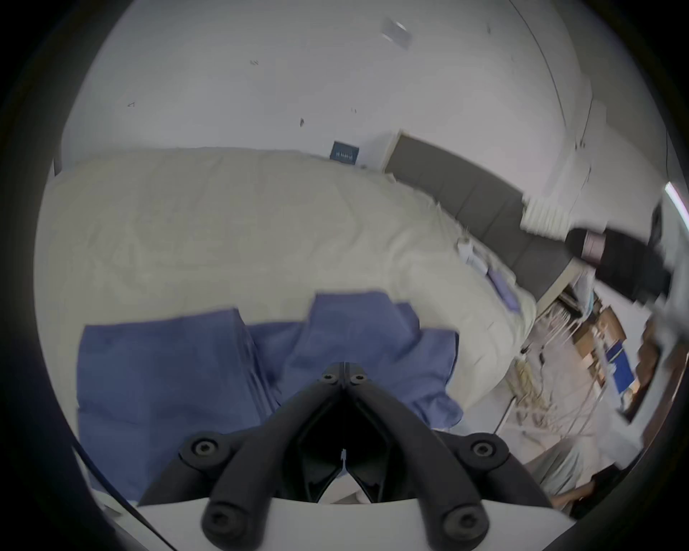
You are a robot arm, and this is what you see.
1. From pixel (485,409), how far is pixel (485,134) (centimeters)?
199.6 centimeters.
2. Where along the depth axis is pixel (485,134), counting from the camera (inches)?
46.1 inches.
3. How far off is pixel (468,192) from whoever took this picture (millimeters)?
709 millimeters.
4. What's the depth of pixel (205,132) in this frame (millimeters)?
687 millimeters.
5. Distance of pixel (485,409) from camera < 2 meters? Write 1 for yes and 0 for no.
1
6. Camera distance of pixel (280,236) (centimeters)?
32.4 centimeters.
